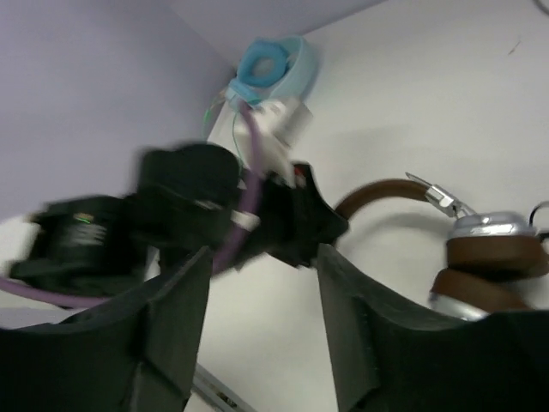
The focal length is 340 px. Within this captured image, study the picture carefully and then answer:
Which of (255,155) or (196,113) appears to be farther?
(196,113)

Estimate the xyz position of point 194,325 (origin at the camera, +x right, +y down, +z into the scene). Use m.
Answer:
(-0.027, 0.038, 0.111)

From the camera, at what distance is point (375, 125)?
0.491m

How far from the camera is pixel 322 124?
57.3 cm

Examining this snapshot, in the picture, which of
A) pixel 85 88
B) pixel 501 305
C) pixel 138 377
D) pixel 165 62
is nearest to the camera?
pixel 138 377

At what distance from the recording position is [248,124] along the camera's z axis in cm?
27.0

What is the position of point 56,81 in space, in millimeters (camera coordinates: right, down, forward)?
(-459, -264, 699)

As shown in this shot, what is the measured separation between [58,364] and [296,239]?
0.843ft

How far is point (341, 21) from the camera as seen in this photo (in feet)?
2.182

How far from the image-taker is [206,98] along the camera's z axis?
926mm

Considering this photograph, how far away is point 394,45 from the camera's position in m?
0.535

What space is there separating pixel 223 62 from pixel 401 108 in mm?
645

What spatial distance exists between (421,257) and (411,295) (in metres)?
0.042

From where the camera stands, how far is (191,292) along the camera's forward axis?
0.109 metres

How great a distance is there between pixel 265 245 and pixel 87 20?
74.4 centimetres

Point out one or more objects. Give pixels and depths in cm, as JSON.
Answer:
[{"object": "earcups", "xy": [480, 258], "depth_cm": 26.7}]

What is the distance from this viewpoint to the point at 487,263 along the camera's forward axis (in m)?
0.266

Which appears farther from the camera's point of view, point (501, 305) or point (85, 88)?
point (85, 88)
